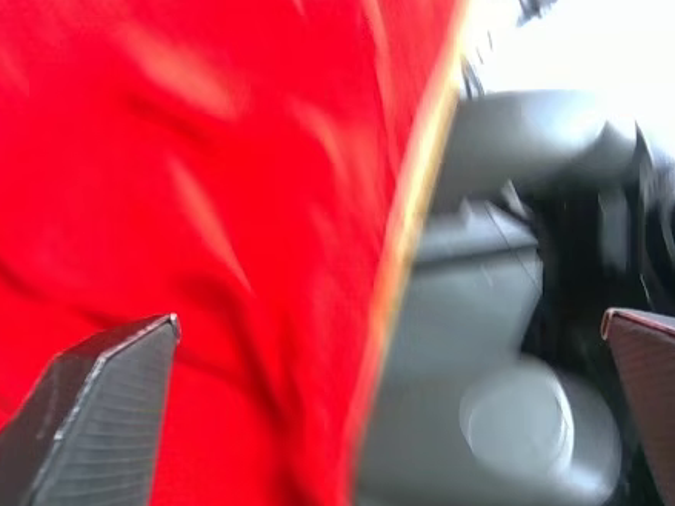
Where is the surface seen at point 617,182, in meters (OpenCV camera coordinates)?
(0.198, -0.050, 0.434)

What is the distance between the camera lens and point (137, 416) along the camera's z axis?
0.080 m

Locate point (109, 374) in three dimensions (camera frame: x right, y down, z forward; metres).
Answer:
(-0.027, 0.015, 0.071)

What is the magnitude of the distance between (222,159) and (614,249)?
0.323 metres

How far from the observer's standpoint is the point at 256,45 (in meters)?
0.210

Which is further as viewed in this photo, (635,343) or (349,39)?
(349,39)

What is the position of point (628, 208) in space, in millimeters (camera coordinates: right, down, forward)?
(200, -30, 421)

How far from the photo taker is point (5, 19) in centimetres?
16.7

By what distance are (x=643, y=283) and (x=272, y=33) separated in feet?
0.947

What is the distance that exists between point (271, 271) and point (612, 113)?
1.135 feet

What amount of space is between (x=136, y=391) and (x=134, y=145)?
0.112 meters

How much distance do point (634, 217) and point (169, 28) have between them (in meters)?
0.336

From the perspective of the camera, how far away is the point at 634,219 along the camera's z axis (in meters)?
0.412

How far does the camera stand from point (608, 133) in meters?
0.424

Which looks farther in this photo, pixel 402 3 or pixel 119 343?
pixel 402 3

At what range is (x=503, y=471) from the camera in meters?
0.343

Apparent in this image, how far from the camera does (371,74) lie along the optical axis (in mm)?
230

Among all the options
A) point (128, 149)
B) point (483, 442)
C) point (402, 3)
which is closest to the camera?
point (128, 149)

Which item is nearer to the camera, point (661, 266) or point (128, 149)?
point (128, 149)

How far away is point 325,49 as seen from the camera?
0.222m

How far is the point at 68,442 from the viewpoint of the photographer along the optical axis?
61 millimetres

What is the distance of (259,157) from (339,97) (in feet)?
0.145

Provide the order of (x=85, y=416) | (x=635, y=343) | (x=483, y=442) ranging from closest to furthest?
(x=85, y=416) < (x=635, y=343) < (x=483, y=442)
